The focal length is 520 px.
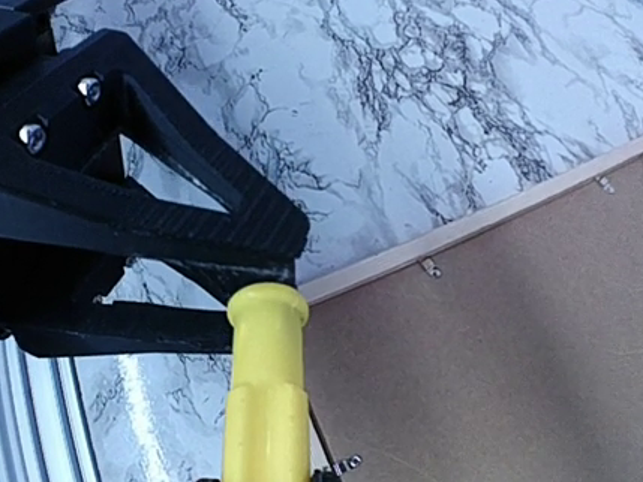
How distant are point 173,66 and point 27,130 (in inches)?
16.29

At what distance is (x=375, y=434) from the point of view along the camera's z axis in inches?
12.51

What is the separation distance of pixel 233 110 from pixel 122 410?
274 millimetres

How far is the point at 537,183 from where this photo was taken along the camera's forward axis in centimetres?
40.8

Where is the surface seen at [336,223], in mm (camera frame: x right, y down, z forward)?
(11, -13, 398)

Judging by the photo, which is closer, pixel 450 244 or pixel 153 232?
pixel 153 232

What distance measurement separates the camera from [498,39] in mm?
481

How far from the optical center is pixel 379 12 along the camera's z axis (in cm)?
50.1

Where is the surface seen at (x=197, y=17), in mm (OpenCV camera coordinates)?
(-130, -244, 513)

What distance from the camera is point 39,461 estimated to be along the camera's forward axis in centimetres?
32.1

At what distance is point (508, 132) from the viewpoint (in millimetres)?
430

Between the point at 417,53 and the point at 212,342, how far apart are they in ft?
1.378

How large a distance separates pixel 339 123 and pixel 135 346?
34.2cm

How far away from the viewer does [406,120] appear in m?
0.439

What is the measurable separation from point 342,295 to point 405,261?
51mm

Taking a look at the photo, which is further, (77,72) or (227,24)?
(227,24)

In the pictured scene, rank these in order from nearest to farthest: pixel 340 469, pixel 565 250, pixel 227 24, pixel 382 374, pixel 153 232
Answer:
1. pixel 153 232
2. pixel 340 469
3. pixel 382 374
4. pixel 565 250
5. pixel 227 24

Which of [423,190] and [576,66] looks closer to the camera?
[423,190]

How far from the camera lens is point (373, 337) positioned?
1.135 ft

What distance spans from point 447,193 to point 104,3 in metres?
0.458

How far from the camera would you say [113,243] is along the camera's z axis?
102mm

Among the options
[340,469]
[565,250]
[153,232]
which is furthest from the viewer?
[565,250]

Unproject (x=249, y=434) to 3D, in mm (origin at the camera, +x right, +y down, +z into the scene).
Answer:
(-13, 36, 90)
